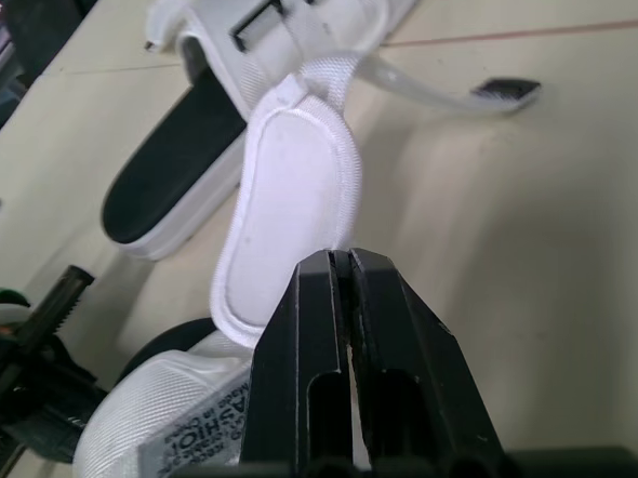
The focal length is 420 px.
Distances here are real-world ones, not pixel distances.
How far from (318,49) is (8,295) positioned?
0.720 feet

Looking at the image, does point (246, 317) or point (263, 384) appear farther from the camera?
point (246, 317)

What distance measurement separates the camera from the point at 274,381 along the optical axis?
0.063m

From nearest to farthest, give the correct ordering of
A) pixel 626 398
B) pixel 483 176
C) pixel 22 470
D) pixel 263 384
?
pixel 263 384 < pixel 626 398 < pixel 483 176 < pixel 22 470

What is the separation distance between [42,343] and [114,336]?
0.033 m

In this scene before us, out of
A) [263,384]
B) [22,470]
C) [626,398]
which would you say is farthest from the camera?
[22,470]

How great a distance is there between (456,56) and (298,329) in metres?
0.173

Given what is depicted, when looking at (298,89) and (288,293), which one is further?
(298,89)

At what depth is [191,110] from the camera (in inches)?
10.09

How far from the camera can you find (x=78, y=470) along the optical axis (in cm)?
14.8

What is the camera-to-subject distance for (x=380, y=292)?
7.6 centimetres

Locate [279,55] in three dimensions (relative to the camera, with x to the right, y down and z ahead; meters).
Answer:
(-0.020, -0.094, 0.214)

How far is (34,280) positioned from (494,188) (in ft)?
1.016

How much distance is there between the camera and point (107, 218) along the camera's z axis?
0.253 m

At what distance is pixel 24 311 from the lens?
21.9 cm

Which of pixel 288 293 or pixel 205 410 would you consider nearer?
pixel 288 293

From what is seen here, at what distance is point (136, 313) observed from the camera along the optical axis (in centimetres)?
22.5

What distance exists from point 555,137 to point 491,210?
0.036 m

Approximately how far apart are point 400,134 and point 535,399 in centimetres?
11.7

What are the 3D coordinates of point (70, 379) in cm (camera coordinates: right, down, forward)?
(-12.0, 6.8, 20.2)

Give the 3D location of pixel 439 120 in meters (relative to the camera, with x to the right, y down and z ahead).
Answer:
(0.052, -0.051, 0.182)

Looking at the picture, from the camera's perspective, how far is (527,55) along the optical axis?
0.175 m

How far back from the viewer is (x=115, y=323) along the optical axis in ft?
0.757
